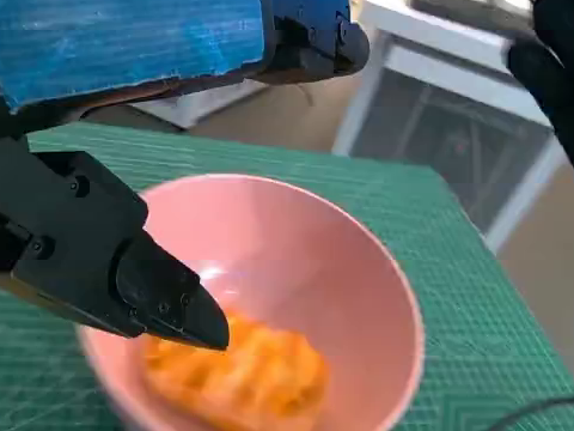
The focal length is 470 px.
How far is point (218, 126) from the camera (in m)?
1.741
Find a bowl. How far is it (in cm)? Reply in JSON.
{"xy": [281, 258], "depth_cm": 36.9}
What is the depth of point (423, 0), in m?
1.071
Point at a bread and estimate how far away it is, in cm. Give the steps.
Pixel: (264, 384)
Endpoints: (144, 347), (322, 401)
Size in pixels = √((322 − 144)² + (401 − 347)²) = 186 px
True size ≈ 10.7 cm
Depth = focal length × true size ÷ size in pixels = 470 × 10.7 ÷ 186 = 27.0 cm
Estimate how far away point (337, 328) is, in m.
0.326
